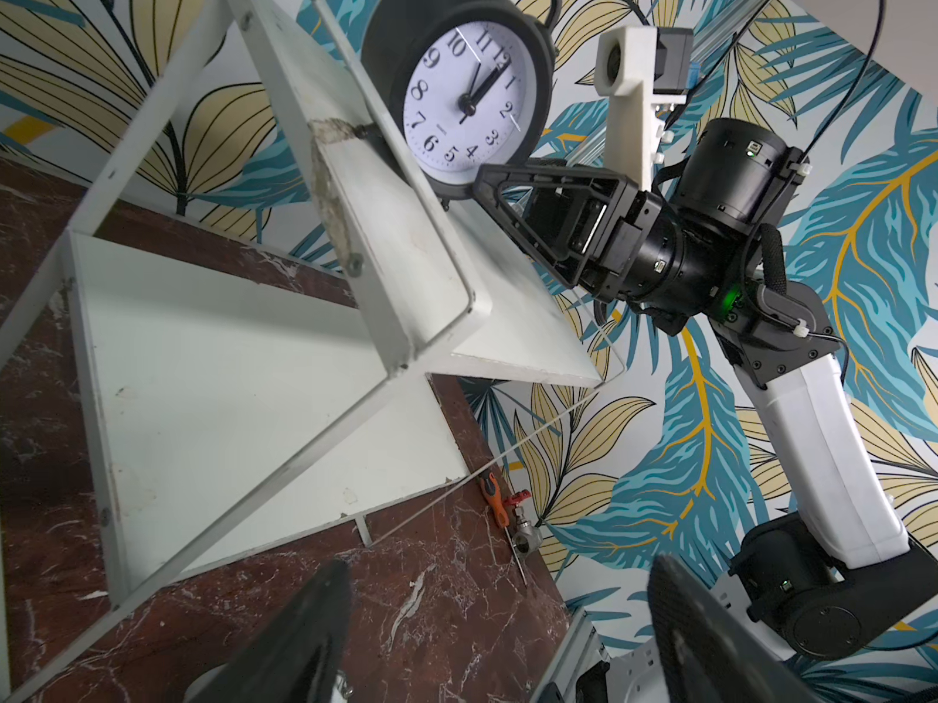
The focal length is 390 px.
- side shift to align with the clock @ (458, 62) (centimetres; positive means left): 2
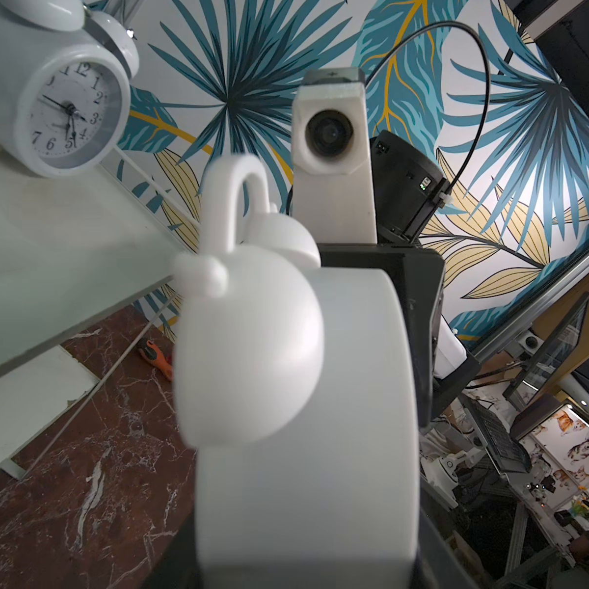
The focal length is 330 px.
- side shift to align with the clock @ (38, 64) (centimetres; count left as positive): 13
